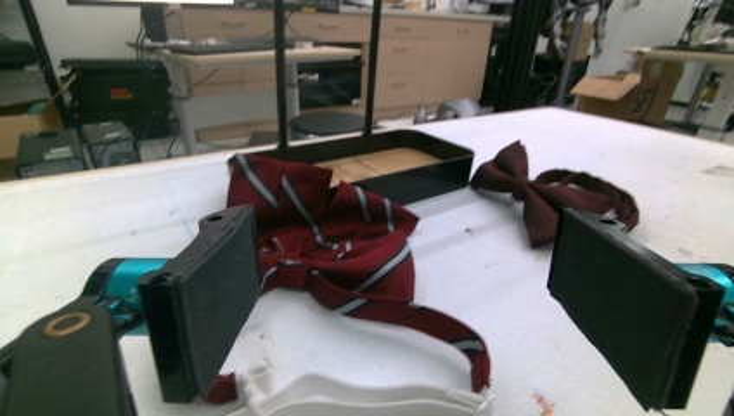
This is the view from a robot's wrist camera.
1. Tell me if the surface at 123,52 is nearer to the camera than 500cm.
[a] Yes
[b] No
a
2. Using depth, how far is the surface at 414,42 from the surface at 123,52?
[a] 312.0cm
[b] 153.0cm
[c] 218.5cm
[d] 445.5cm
c
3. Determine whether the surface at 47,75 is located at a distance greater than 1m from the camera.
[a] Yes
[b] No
a
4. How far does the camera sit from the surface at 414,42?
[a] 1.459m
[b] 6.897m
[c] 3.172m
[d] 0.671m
c
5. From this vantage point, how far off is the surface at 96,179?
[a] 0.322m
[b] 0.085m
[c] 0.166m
a
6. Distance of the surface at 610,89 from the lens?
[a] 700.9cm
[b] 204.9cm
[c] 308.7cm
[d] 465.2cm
b
